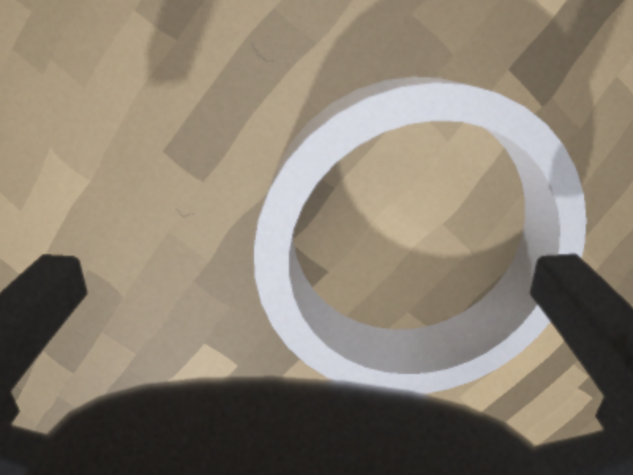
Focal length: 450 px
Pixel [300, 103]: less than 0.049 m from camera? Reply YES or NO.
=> NO
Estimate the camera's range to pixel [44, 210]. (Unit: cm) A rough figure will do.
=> I'd estimate 13 cm.
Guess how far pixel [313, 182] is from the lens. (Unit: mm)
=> Its depth is about 106 mm.
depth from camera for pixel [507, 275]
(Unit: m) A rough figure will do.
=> Roughly 0.14 m from the viewpoint.
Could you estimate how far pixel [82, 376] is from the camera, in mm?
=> 164 mm, roughly.
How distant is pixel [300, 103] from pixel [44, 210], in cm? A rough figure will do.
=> Estimated: 10 cm.
